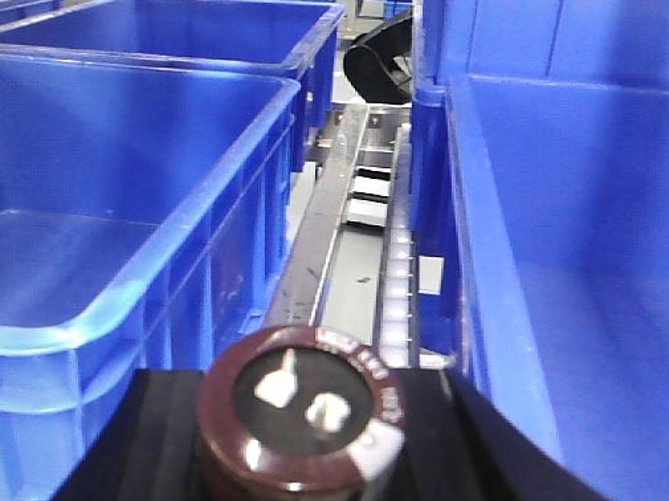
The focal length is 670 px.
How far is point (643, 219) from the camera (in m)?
0.562
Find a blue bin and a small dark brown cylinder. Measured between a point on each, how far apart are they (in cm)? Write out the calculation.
Blue bin: pixel (74, 233), depth ≈ 64.2 cm
Small dark brown cylinder: pixel (301, 406), depth ≈ 9.1 cm
Gap across the image ≈ 21.0 cm
Depth gap = 64.2 - 9.1 = 55.1 cm
Total distance = √(gap across the image² + depth gap²) = √(21.0² + 55.1²) = 59.0 cm
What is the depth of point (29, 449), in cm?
25.1
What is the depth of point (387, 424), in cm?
9.0
